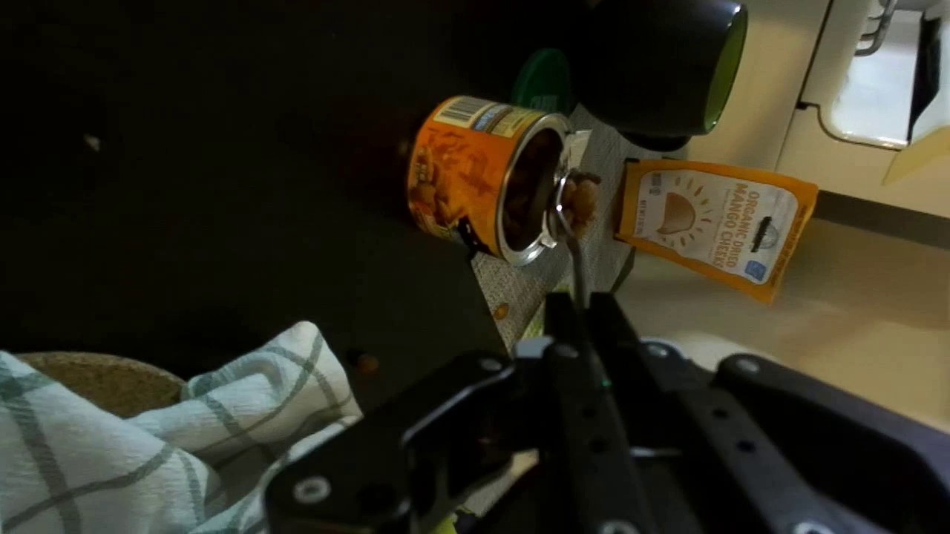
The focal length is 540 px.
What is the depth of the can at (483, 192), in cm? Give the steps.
True span ≈ 7.9 cm
Edge pixels: (473, 248), (501, 103)
Span in pixels = √((501 - 473)² + (248 - 103)²) = 148 px
Distance from the camera = focal length · true span / span in pixels = 540 · 7.9 / 148 = 28.8 cm
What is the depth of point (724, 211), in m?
0.569
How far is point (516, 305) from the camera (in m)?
0.475
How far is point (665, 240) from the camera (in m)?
0.617
